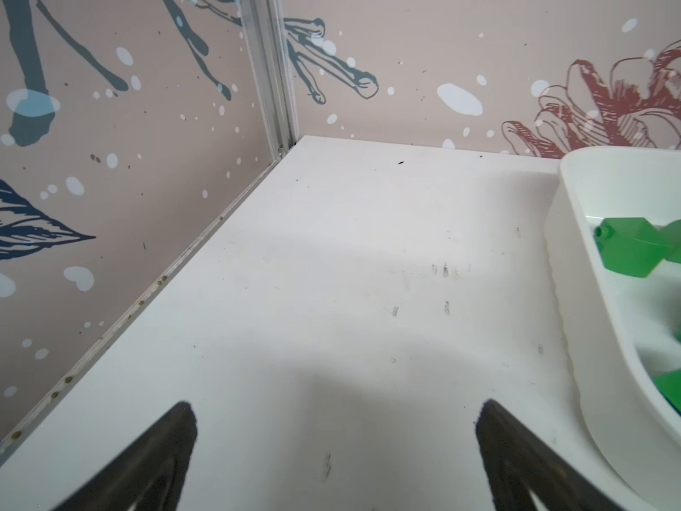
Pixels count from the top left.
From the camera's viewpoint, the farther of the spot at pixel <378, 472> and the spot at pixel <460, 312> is the spot at pixel <460, 312>.
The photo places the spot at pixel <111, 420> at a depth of eighteen centimetres.
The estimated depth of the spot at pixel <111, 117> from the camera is twenty-five centimetres.
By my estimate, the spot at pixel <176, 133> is thirty-two centimetres from the camera.
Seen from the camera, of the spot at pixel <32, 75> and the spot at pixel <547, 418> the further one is the spot at pixel <32, 75>.
